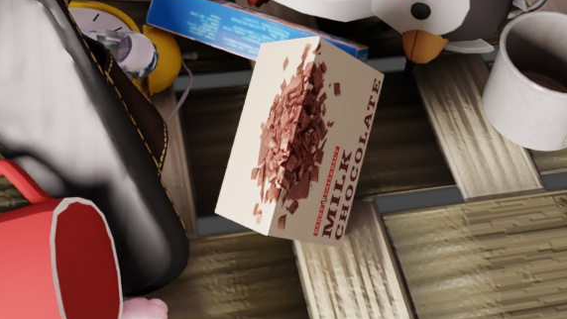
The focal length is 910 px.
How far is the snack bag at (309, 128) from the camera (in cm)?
51.9
